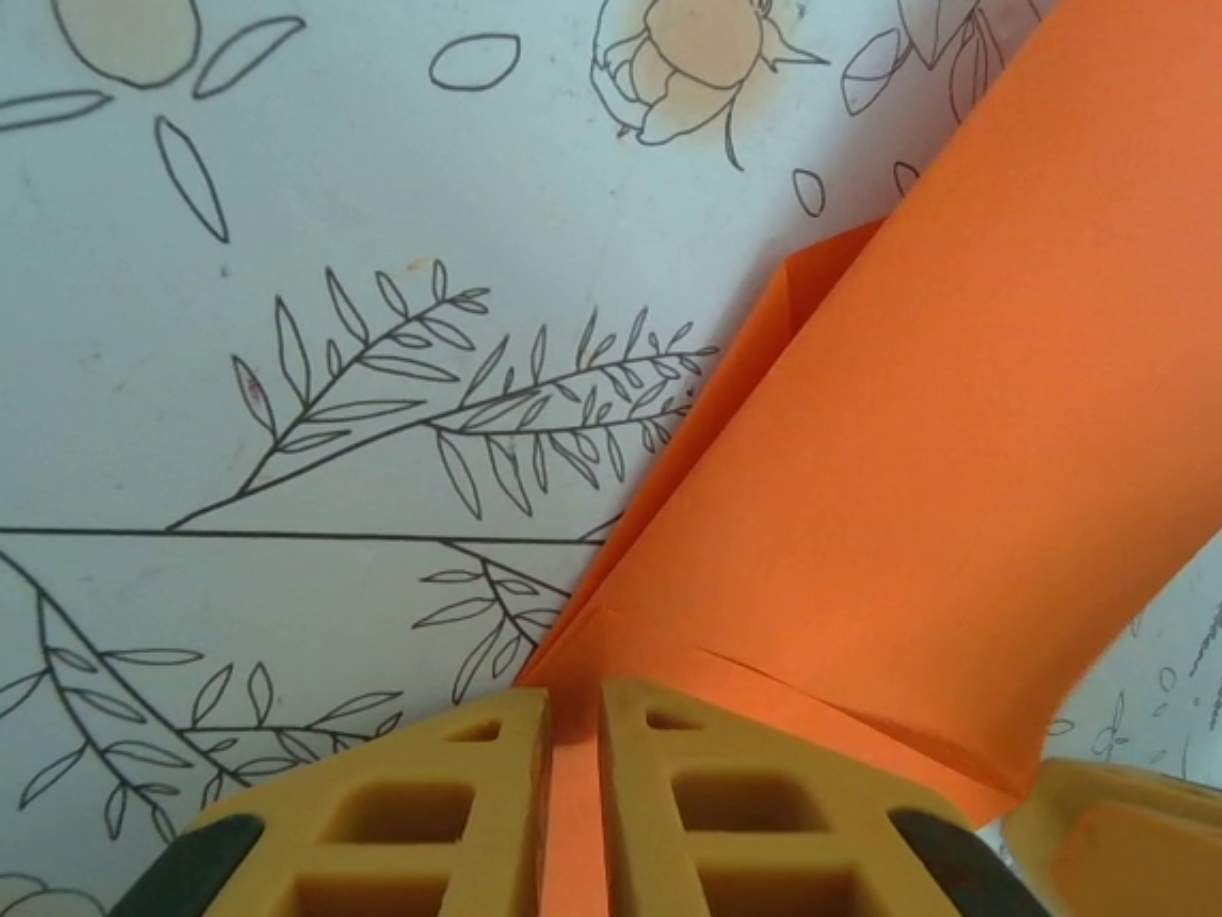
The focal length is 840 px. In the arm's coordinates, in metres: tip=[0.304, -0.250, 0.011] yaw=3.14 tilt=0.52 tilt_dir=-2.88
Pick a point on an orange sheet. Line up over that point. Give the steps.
Orange sheet: at (965, 440)
Going straight down, the gripper lands at: (572, 721)
Offset right in the picture ≈ 0.056 m
Offset up in the picture ≈ 0.024 m
Picture right, in the arm's axes = (cos(yaw), sin(yaw)) = (cos(3.14), sin(3.14)) = (-1.000, 0.002)
Picture up, in the arm's axes = (-sin(yaw), cos(yaw)) = (-0.002, -1.000)
Move = offset right · picture right + offset up · picture up = 0.056 · (-1.000, 0.002) + 0.024 · (-0.002, -1.000) = (-0.056, -0.024) m
Goal = tip + move = (0.304, -0.250) + (-0.056, -0.024) = (0.248, -0.274) m
Length of the move = √((-0.056)² + (-0.024)²) = 0.061 m
Lined up already (within 0.02 m)? 0.061 ≥ 0.02, so no
